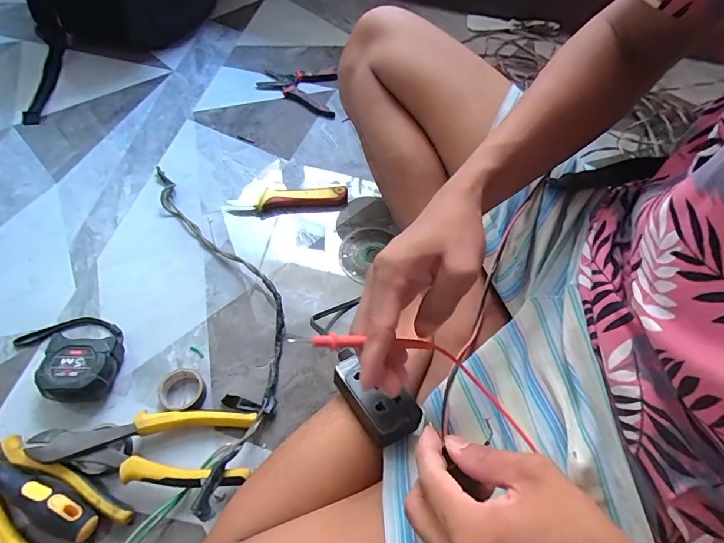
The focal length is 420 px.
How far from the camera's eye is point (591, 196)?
417mm

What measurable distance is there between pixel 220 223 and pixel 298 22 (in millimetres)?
535

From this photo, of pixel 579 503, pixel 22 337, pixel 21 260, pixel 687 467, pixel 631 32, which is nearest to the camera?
pixel 579 503

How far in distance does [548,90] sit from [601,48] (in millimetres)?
52

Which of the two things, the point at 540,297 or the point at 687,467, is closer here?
the point at 687,467

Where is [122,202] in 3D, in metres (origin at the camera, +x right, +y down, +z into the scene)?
(-0.329, -0.095, 0.579)

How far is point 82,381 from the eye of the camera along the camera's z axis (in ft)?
1.339

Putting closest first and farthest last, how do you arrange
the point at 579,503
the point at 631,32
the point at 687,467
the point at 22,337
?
the point at 579,503, the point at 687,467, the point at 631,32, the point at 22,337

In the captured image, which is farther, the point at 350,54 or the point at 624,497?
the point at 350,54

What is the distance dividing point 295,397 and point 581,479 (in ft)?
0.908

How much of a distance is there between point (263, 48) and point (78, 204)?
0.460 meters

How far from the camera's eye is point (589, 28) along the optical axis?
14.19 inches

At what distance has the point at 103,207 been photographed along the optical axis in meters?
0.571

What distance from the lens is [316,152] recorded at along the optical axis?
673 mm

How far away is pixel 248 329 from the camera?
1.625 feet

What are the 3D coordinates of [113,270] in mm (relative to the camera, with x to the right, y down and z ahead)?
(-307, -1, 521)

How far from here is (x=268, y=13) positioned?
881 millimetres

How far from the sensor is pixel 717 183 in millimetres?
225

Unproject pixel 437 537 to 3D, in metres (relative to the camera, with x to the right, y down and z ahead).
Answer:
(0.041, 0.144, 0.228)

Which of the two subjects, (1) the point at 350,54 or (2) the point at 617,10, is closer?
(2) the point at 617,10

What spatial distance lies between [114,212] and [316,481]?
45.8 cm

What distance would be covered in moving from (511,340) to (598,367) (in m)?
0.072

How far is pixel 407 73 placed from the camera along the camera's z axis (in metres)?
0.478
